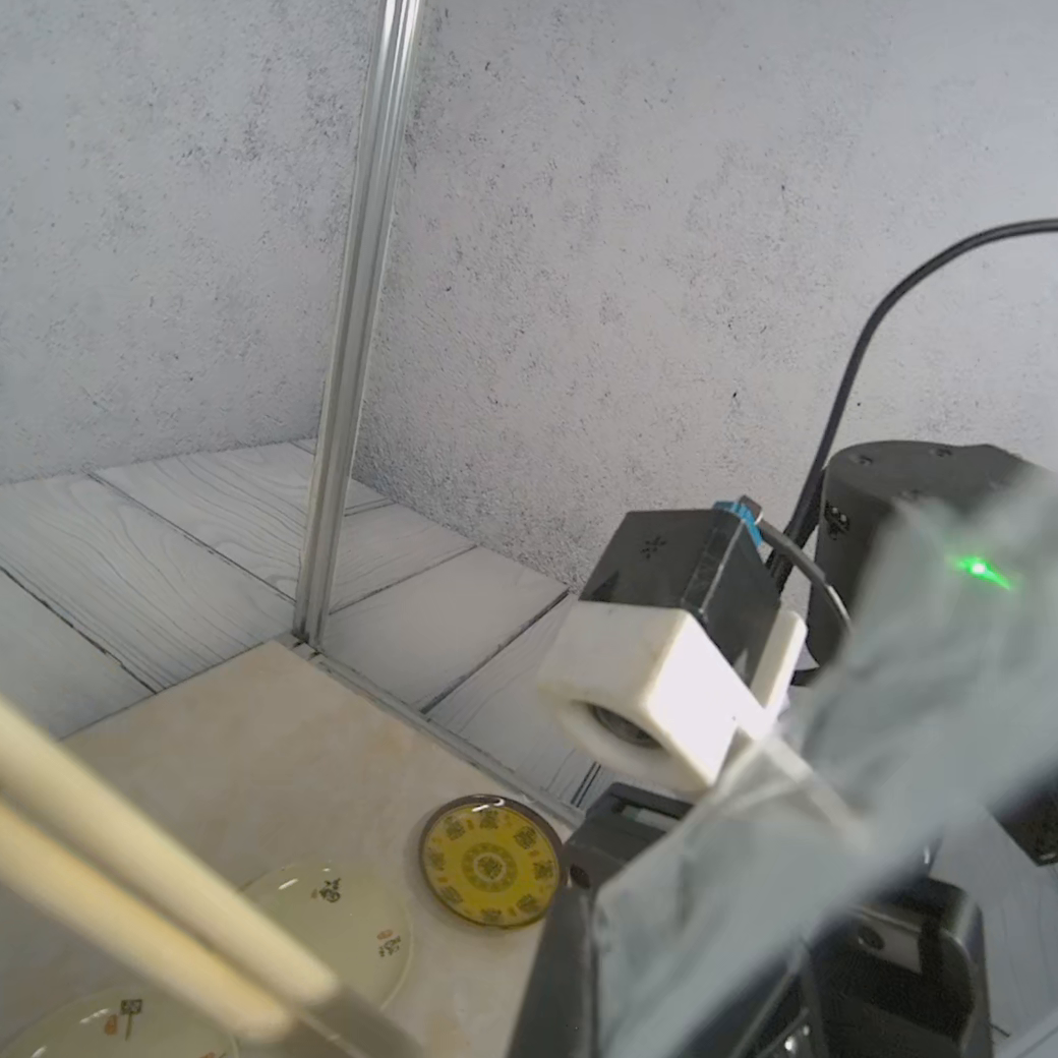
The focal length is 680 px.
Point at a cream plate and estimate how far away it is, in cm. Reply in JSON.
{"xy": [333, 905], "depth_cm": 58.2}
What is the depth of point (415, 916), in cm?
60.4
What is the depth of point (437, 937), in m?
0.592
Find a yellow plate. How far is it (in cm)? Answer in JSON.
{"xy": [488, 846], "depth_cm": 68.1}
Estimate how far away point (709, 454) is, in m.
0.674
